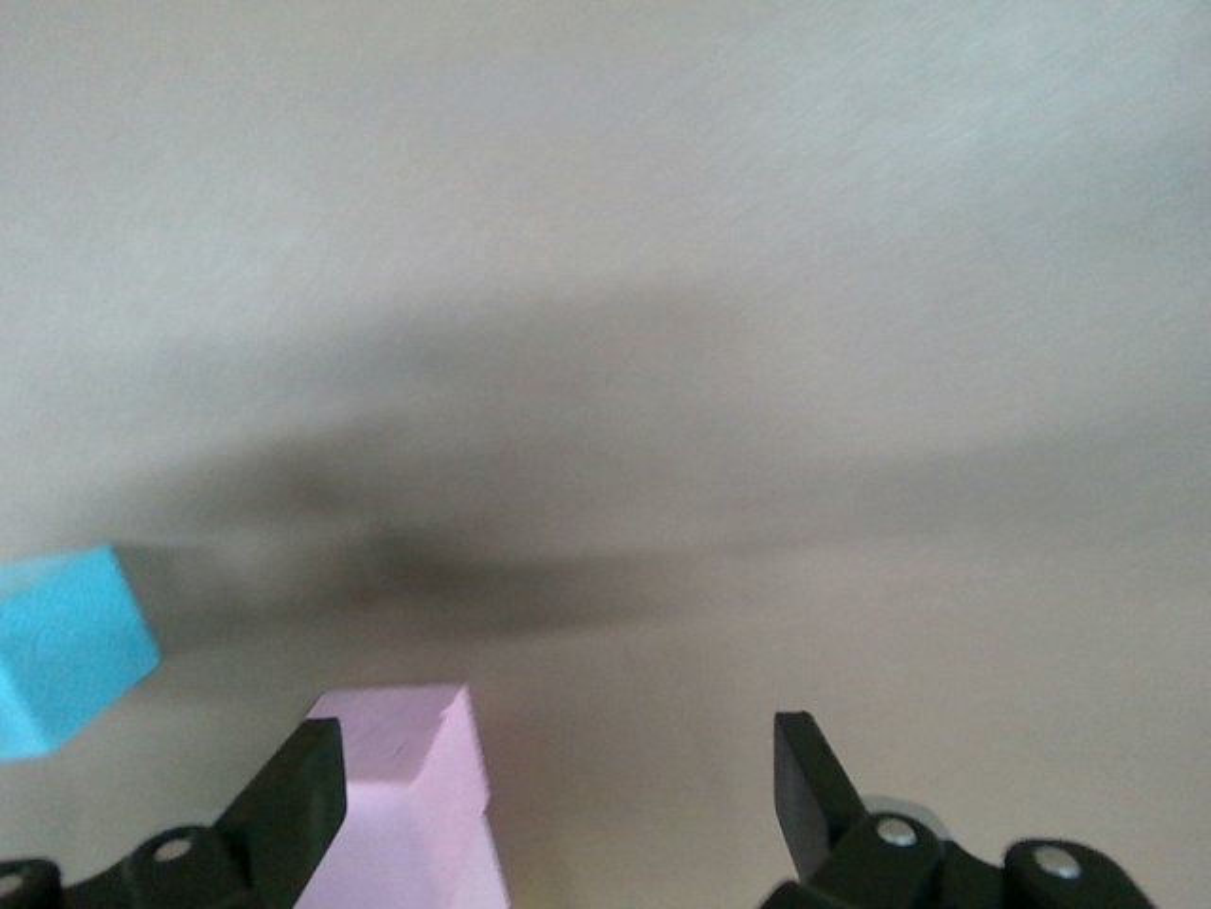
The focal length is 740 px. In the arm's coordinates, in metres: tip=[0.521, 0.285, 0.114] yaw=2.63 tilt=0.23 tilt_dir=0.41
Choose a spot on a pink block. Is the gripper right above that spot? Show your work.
Pink block: at (402, 847)
Going straight down, the gripper lands at: (620, 527)
Error right in the image ≈ -0.068 m
Error up in the image ≈ -0.093 m
Image right, in the arm's axes = (cos(yaw), sin(yaw)) = (cos(2.63), sin(2.63)) = (-0.872, 0.490)
Image up, in the arm's axes = (-sin(yaw), cos(yaw)) = (-0.490, -0.872)
Move = error right * image right + error up * image up = -0.068 * (-0.872, 0.490) + (-0.093) * (-0.490, -0.872) = (0.105, 0.048) m
Goal = tip + move = (0.521, 0.285) + (0.105, 0.048) = (0.626, 0.333) m
Length of the move = sqrt(0.105^2 + 0.048^2) = 0.115 m
Lined up (within 0.02 m)? 0.115 >= 0.02, so no
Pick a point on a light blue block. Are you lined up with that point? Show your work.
Light blue block: at (78, 644)
Going straight down, the gripper lands at: (620, 527)
Error right in the image ≈ -0.196 m
Error up in the image ≈ -0.038 m
Image right, in the arm's axes = (cos(yaw), sin(yaw)) = (cos(2.63), sin(2.63)) = (-0.872, 0.490)
Image up, in the arm's axes = (-sin(yaw), cos(yaw)) = (-0.490, -0.872)
Move = error right * image right + error up * image up = -0.196 * (-0.872, 0.490) + (-0.038) * (-0.490, -0.872) = (0.190, -0.063) m
Goal = tip + move = (0.521, 0.285) + (0.190, -0.063) = (0.711, 0.222) m
Length of the move = sqrt(0.190^2 + (-0.063)^2) = 0.200 m
Lined up (within 0.02 m)? 0.200 >= 0.02, so no
